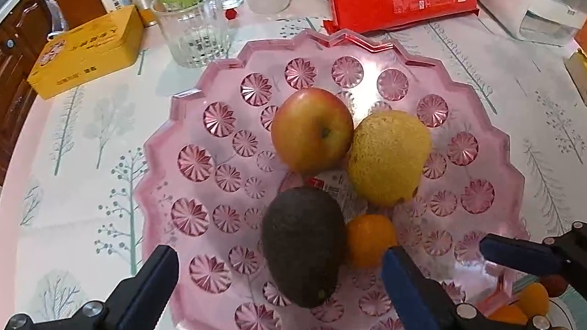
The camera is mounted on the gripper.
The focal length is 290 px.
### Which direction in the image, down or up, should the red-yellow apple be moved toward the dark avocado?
down

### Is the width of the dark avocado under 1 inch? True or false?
False.

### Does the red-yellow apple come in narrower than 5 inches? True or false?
True.

